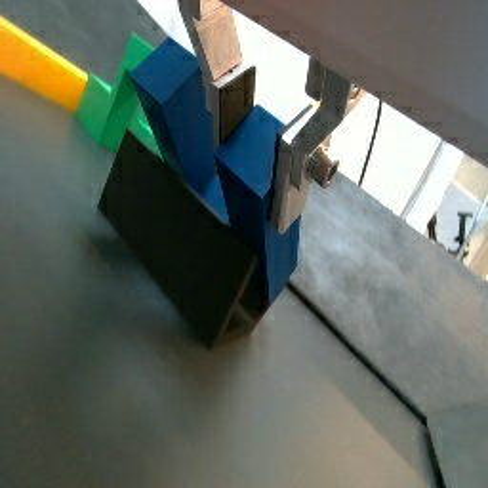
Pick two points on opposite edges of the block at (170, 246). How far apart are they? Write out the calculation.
Real size ≈ 5.4 cm
Endpoints: (146, 266), (213, 212)
Size in the image = sqrt((213 - 146)^2 + (266 - 212)^2) = 86 px
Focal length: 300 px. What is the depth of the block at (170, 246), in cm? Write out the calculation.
Depth = focal length * real size / size in the image = 300 * 5.4 / 86 = 18.8 cm
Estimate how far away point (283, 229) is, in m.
0.128
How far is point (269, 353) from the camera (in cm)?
21.3
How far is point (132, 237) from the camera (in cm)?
19.8
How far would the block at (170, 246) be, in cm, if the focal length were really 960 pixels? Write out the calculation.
Depth = focal length * real size / size in the image = 960 * 5.4 / 86 = 60.3 cm
